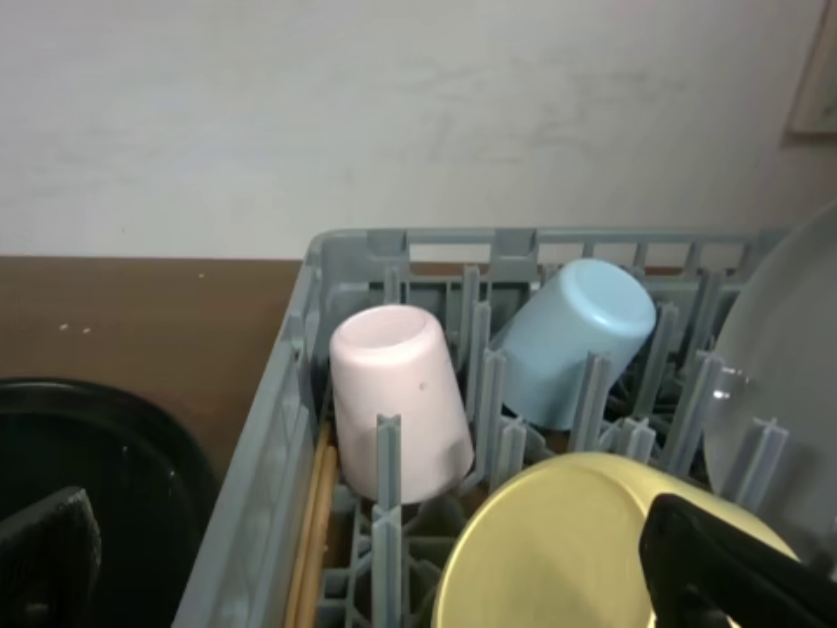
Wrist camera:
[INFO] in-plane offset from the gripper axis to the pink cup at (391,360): 13 millimetres right / 60 millimetres down.
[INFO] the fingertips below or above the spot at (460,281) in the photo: Below.
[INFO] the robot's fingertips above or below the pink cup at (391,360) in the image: Below.
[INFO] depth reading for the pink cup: 267 millimetres.
